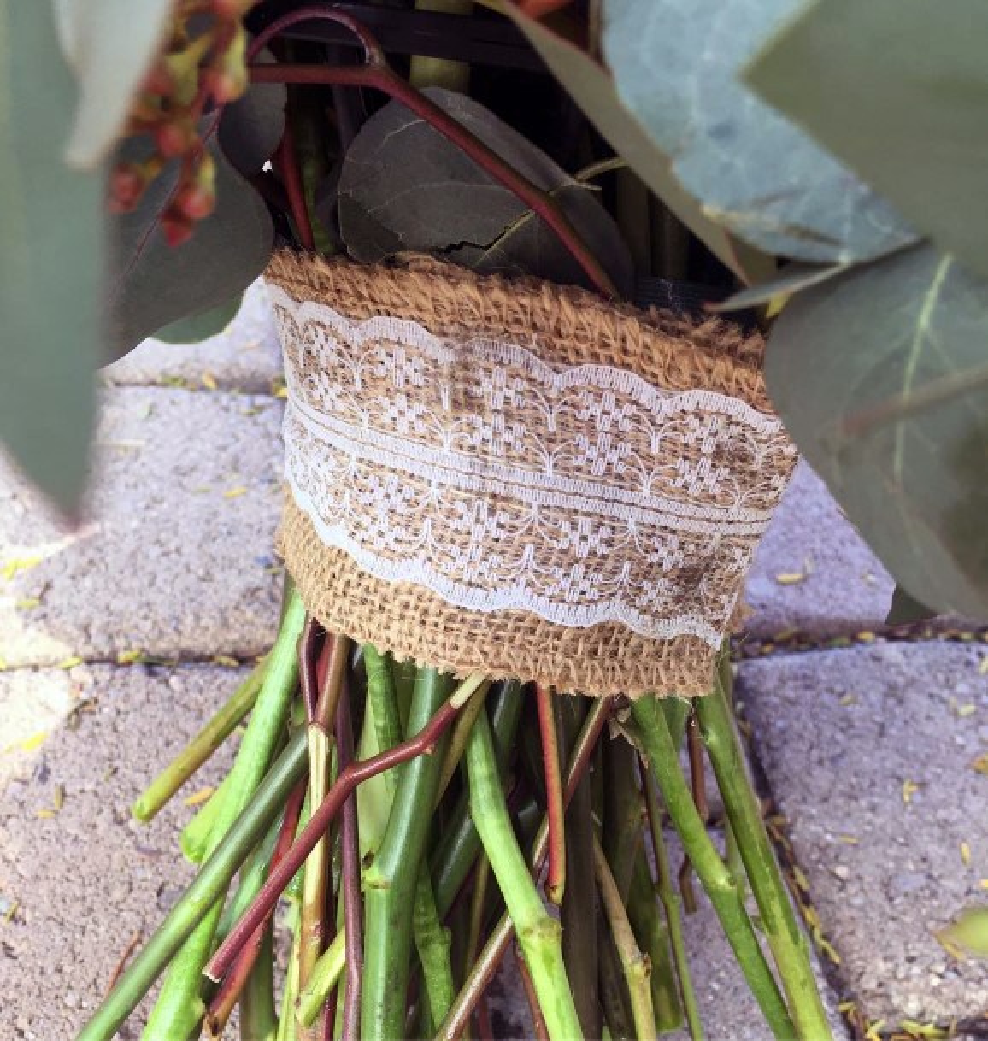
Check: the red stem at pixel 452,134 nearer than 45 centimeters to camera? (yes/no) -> yes
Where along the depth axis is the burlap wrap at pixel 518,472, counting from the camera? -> That's 30.3 centimeters.
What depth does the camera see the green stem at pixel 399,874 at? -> I'd estimate 32.4 centimeters.
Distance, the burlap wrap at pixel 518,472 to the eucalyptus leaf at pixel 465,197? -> 5.4 centimeters or so.
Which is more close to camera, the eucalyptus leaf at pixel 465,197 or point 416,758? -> Looks like the eucalyptus leaf at pixel 465,197.
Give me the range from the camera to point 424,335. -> Close to 29.0 centimeters.
